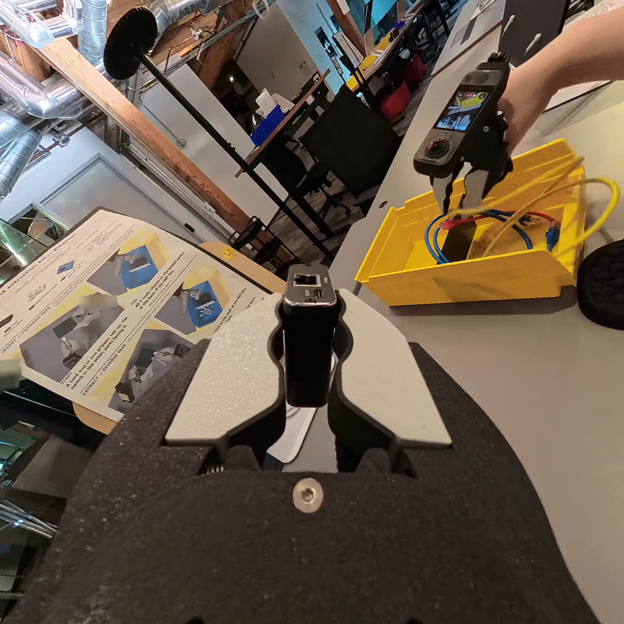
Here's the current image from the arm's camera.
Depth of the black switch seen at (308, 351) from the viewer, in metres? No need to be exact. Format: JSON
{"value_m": 0.12}
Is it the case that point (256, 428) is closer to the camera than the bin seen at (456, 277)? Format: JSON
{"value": true}
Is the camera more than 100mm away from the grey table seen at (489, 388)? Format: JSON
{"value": true}
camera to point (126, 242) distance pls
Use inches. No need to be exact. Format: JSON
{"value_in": 17}
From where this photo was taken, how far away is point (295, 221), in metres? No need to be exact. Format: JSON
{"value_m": 2.13}
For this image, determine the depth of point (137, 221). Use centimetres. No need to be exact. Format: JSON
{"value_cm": 47}
